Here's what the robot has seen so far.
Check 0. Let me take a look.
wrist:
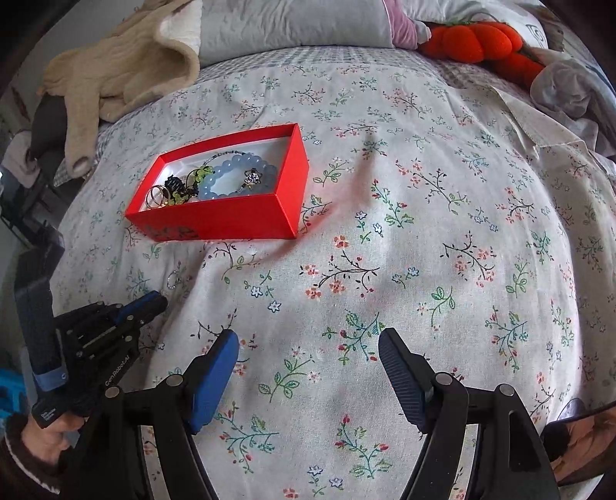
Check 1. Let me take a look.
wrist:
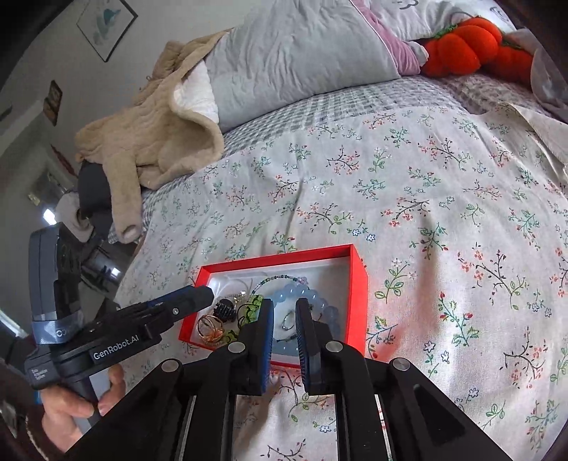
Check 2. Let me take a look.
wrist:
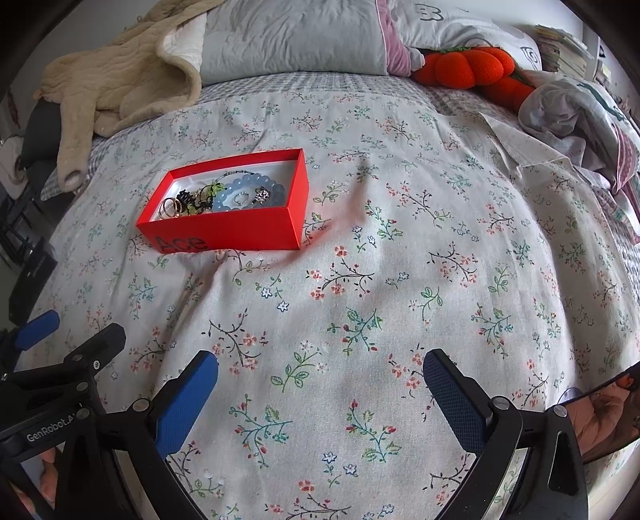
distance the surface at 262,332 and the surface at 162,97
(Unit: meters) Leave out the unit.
0.794

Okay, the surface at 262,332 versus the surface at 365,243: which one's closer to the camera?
surface at 262,332

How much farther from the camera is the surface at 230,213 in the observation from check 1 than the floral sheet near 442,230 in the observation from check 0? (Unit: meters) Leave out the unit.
0.231

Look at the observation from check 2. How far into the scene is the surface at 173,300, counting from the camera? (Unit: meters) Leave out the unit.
0.225

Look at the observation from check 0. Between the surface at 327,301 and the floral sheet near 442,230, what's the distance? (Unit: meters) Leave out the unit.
0.120

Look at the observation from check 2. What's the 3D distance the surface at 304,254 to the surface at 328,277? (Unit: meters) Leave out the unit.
0.031

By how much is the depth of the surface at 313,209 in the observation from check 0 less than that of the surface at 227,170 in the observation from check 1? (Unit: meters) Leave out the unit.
0.231

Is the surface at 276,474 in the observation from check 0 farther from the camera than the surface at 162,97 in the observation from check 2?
No

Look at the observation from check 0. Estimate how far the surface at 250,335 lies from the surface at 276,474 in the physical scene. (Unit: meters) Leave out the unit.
0.109

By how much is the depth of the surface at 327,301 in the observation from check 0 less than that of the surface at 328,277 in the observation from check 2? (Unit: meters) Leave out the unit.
0.043

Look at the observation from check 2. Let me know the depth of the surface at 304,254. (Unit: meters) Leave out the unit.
0.221

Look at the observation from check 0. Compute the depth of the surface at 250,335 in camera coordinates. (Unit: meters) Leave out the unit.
0.171

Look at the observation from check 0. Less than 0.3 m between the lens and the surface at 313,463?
Yes

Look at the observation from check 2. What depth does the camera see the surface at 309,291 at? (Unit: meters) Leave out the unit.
0.213

